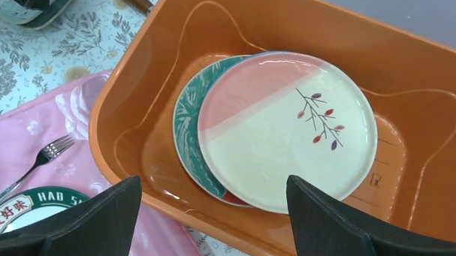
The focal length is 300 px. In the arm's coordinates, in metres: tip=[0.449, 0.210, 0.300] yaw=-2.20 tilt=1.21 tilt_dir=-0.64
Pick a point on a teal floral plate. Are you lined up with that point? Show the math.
Teal floral plate: at (188, 104)
Going straight down, the gripper lands at: (209, 220)
Offset right in the image ≈ -0.030 m
Offset up in the image ≈ 0.154 m
Image right, in the arm's axes = (cos(yaw), sin(yaw)) = (cos(-2.20), sin(-2.20)) = (-0.589, -0.808)
Image up, in the arm's axes = (-sin(yaw), cos(yaw)) = (0.808, -0.589)
Move = offset right * image right + offset up * image up = -0.030 * (-0.589, -0.808) + 0.154 * (0.808, -0.589) = (0.142, -0.066) m
Target = tip + move = (0.449, 0.210) + (0.142, -0.066) = (0.591, 0.144) m
Length of the move = sqrt(0.142^2 + (-0.066)^2) = 0.157 m
Lined up (within 0.02 m)? 0.157 >= 0.02, so no
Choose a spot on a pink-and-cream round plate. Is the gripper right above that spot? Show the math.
Pink-and-cream round plate: at (285, 113)
Going straight down, the gripper lands at: (209, 220)
Offset right in the image ≈ 0.091 m
Offset up in the image ≈ 0.126 m
Image right, in the arm's axes = (cos(yaw), sin(yaw)) = (cos(-2.20), sin(-2.20)) = (-0.589, -0.808)
Image up, in the arm's axes = (-sin(yaw), cos(yaw)) = (0.808, -0.589)
Move = offset right * image right + offset up * image up = 0.091 * (-0.589, -0.808) + 0.126 * (0.808, -0.589) = (0.048, -0.148) m
Target = tip + move = (0.449, 0.210) + (0.048, -0.148) = (0.497, 0.062) m
Length of the move = sqrt(0.048^2 + (-0.148)^2) = 0.156 m
Lined up (within 0.02 m)? 0.156 >= 0.02, so no
